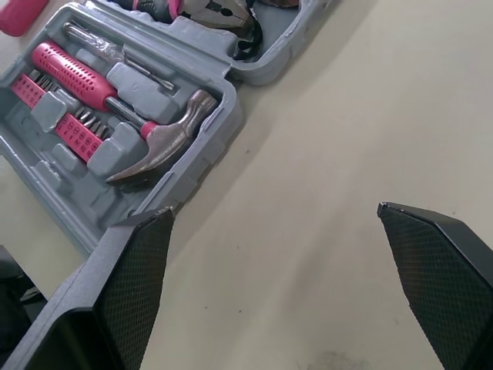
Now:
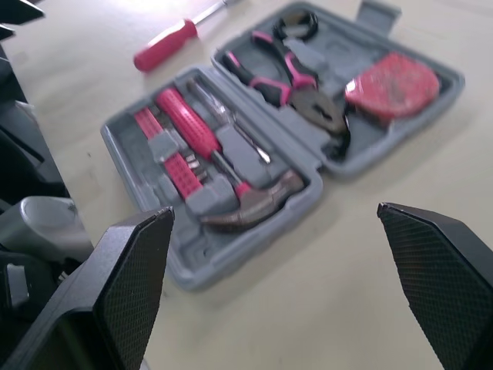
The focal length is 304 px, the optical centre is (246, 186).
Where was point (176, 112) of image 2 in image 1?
[57, 67]
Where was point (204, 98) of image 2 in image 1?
[84, 40]
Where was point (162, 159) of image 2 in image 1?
[53, 126]
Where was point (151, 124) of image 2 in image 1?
[31, 91]
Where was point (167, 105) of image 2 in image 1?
[45, 63]
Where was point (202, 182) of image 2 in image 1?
[103, 137]
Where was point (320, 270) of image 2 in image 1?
[260, 195]
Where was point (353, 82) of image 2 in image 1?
out of view
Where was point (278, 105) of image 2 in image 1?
[169, 20]
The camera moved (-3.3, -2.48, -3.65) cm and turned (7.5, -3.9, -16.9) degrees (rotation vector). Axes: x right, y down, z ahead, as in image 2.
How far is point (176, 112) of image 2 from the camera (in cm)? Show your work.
Match in image 1: (57, 67)
Lens distortion: small
With the camera's turn undone = (57, 67) rotated by (-7.5, 3.9, 16.9) degrees = (126, 72)
Parallax in x = 126 − 176 = -50 px
Pixels from centre = 126 − 246 = -120 px
Depth = (focal length × move right − pixels from centre × move ahead) / parallax = (304 × (-3.3) − (-120) × (-3.65)) / (-50) = (-1003.2 − 438) / (-50) = -1441.2 / (-50) = 28.8 cm
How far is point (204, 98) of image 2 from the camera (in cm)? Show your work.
Match in image 1: (84, 40)
Lens distortion: small
With the camera's turn undone = (84, 40) rotated by (-7.5, 3.9, 16.9) degrees = (157, 55)
Parallax in x = 157 − 204 = -47 px
Pixels from centre = 157 − 246 = -89 px
Depth = (focal length × move right − pixels from centre × move ahead) / parallax = (304 × (-3.3) − (-89) × (-3.65)) / (-47) = (-1003.2 − 324.85) / (-47) = -1328.05 / (-47) = 28.3 cm
